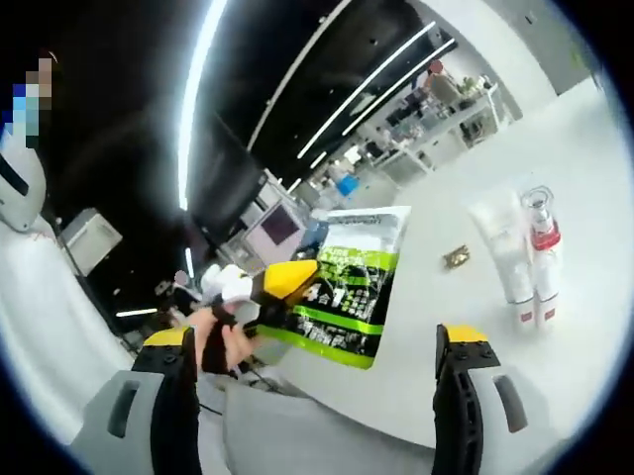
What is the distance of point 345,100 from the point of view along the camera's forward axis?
3.84m

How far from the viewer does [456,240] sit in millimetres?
428

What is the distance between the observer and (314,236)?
0.22m

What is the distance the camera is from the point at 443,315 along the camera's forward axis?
0.30 meters

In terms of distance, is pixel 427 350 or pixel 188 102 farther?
pixel 188 102

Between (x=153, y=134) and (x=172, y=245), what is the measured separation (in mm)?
2767

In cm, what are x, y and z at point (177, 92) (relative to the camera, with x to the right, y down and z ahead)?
(-140.0, -149.2, 141.6)

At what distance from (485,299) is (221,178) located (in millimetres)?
820

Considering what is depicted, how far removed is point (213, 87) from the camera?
5.775ft

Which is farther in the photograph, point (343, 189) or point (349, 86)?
point (349, 86)

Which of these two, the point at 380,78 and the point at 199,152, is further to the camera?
the point at 380,78

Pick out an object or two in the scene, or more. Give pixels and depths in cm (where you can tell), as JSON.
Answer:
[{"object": "white table", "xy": [555, 327]}, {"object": "small gold-brown scrap", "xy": [457, 257], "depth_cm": 38.0}]

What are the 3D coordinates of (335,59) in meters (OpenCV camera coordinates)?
(0.340, -2.883, 2.477)

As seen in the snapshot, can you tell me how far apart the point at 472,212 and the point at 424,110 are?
442.0 cm

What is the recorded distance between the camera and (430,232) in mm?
564

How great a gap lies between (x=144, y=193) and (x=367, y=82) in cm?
457.8

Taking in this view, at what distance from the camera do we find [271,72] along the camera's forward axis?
2.10 m

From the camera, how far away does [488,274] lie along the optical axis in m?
0.27
